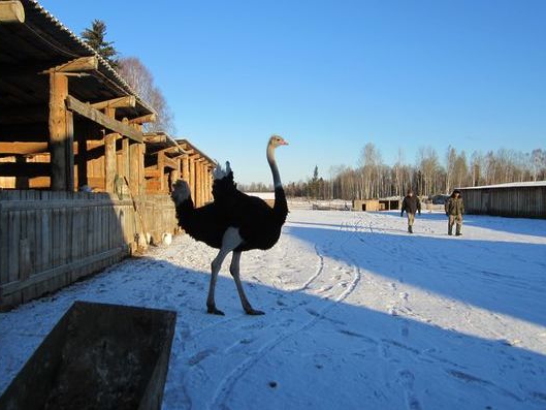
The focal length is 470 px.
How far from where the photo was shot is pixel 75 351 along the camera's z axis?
280 centimetres

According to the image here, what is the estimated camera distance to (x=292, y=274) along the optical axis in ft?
32.9

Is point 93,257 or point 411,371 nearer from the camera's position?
point 411,371

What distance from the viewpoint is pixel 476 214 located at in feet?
134

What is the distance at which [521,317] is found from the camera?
21.3 ft

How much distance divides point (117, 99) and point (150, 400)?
10.8m

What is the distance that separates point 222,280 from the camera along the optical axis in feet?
29.8

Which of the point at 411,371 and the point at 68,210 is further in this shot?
the point at 68,210

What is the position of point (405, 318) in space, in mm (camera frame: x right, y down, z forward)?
(1775, 1527, 6348)

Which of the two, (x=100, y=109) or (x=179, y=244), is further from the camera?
(x=179, y=244)

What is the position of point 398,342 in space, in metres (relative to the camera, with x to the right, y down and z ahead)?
(1.41, 1.54, 5.28)

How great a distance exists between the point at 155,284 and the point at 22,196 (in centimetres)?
274

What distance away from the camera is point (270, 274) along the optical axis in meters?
9.94

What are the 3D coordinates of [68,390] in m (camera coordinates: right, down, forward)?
(-1.19, 1.08, 2.70)

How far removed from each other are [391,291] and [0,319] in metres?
5.99

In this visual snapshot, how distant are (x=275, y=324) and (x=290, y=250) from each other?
8.92m

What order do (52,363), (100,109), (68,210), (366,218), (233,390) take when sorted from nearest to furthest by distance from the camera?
(52,363) → (233,390) → (68,210) → (100,109) → (366,218)

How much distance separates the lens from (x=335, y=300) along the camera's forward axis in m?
7.44

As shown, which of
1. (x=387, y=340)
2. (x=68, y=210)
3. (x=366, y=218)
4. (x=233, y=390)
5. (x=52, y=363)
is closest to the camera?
(x=52, y=363)

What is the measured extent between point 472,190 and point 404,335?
39.6 meters

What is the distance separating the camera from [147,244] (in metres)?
14.3

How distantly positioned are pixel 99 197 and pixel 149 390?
8733 millimetres

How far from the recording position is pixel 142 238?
45.0 ft
